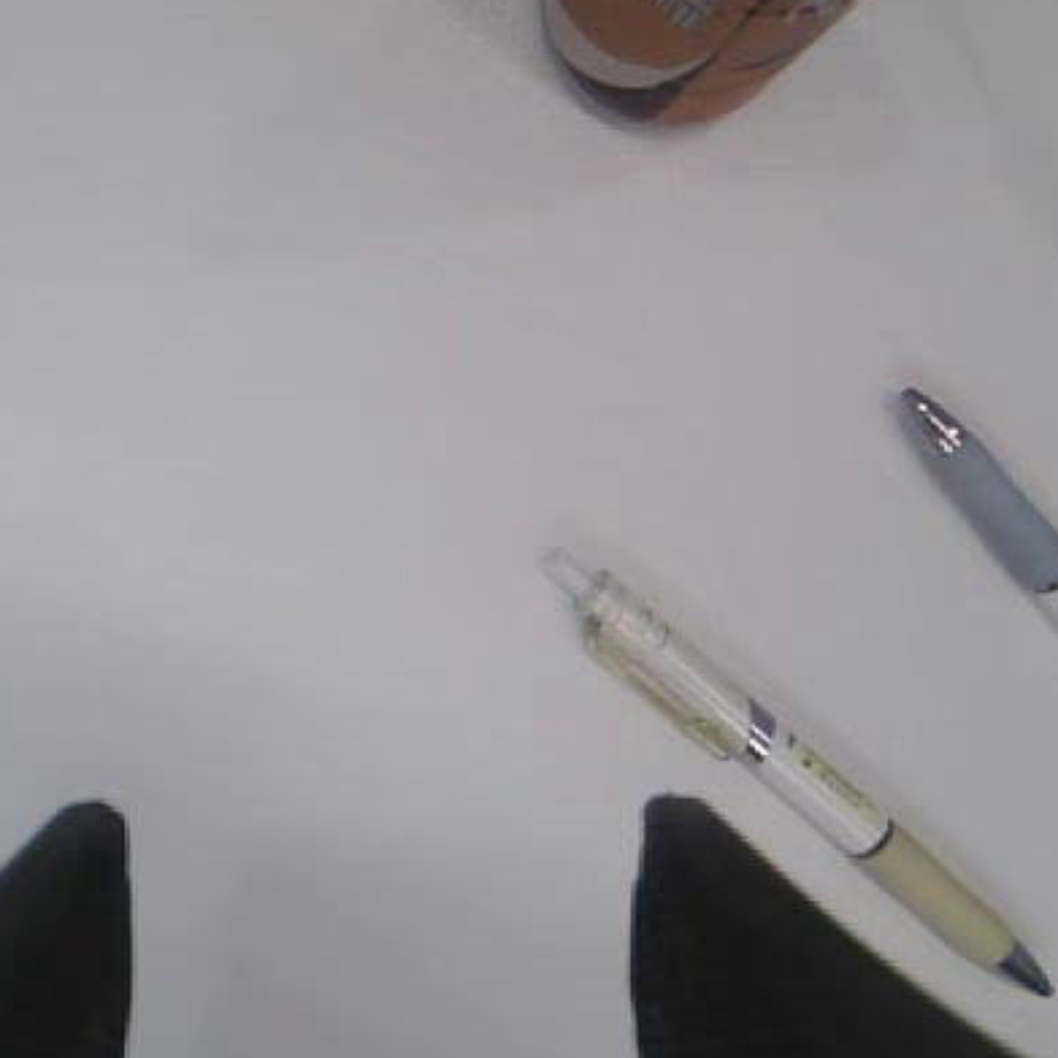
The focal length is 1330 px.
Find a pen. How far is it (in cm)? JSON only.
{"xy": [626, 637], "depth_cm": 28.5}
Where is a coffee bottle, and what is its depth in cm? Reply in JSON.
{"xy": [675, 28], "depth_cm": 25.6}
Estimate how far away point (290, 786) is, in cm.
27.9
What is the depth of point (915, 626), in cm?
30.5
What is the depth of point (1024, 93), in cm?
31.9
